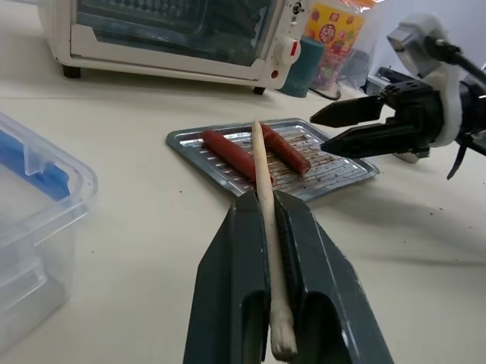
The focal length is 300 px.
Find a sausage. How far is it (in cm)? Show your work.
Location: (223, 147)
Opposite edges: (226, 161), (238, 145)
Size in pixels = √((238 - 226)² + (161 - 145)²) = 20 px
Real size ≈ 1.8 cm
Distance = focal length · real size / size in pixels = 300 · 1.8 / 20 = 27.0 cm
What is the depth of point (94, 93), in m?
0.314
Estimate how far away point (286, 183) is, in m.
0.280
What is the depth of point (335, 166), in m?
0.348
